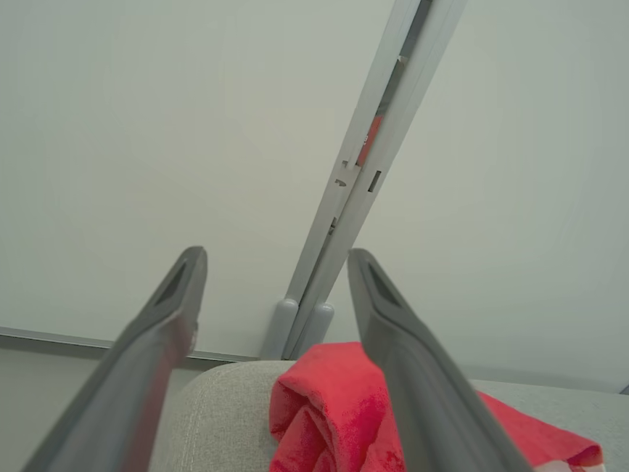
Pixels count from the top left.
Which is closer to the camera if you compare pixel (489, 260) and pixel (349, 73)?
pixel (349, 73)
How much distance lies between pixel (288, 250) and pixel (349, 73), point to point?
0.283 m
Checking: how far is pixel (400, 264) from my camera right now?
0.661 m
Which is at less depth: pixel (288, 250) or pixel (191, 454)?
pixel (191, 454)
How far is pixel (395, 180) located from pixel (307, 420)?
0.418 m
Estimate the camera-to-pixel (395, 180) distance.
0.574 m
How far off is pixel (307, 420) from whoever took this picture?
0.236 m
